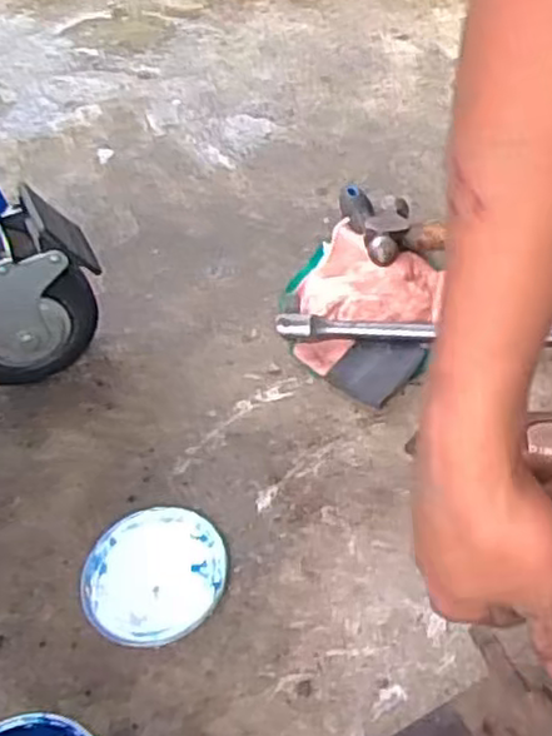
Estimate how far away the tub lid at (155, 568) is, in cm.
61.7
